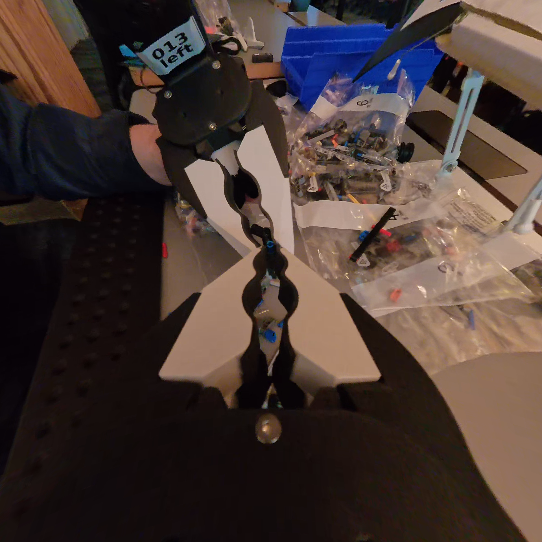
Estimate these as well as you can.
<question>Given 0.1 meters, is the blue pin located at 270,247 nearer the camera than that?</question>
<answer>No</answer>
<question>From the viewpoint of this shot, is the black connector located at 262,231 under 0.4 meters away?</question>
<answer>Yes</answer>
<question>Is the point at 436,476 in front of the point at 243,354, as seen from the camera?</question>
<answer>Yes</answer>
